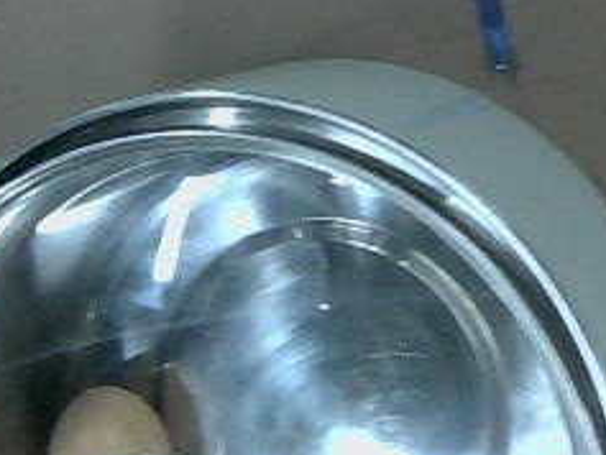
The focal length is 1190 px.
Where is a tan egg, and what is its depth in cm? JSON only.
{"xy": [106, 425], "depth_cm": 41.1}
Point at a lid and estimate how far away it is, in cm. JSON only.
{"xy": [328, 341], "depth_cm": 43.2}
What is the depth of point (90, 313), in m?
0.422
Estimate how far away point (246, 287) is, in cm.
43.6
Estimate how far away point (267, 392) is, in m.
0.438
